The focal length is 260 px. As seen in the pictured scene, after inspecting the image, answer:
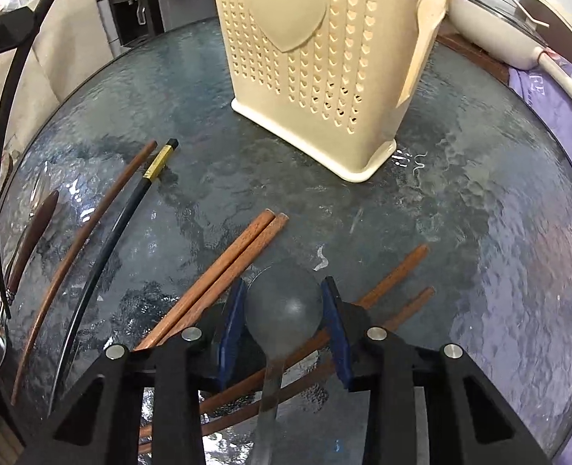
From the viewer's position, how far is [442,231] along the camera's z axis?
15.0 cm

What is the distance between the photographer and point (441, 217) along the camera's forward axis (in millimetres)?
155

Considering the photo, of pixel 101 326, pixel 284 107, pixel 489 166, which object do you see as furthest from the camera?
pixel 489 166

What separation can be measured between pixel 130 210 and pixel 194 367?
12.4 centimetres

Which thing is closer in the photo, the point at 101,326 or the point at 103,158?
the point at 101,326

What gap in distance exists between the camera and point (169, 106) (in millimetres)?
211

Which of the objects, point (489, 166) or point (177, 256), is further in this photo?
point (489, 166)

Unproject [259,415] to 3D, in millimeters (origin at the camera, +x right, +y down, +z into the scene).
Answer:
(-12, 84, 98)

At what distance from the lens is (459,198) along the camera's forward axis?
0.16 meters

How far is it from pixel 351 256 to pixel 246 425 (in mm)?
105

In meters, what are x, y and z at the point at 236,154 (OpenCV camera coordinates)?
(-0.035, -0.055, 0.178)

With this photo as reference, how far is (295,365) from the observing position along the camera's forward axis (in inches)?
4.53

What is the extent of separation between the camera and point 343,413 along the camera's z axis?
0.337ft

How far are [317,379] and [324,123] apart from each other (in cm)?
14.0

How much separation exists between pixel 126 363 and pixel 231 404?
6.4 cm

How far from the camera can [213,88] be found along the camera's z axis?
223mm

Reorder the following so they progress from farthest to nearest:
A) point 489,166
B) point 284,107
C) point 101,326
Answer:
1. point 489,166
2. point 284,107
3. point 101,326

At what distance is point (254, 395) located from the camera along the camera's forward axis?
0.354 feet

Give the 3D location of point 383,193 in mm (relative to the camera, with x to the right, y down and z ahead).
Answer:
(65, -25, 163)

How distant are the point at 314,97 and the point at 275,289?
10.9cm

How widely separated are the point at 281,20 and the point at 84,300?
0.20 meters

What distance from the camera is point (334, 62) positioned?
0.11m

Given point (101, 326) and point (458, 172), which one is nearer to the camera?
point (101, 326)
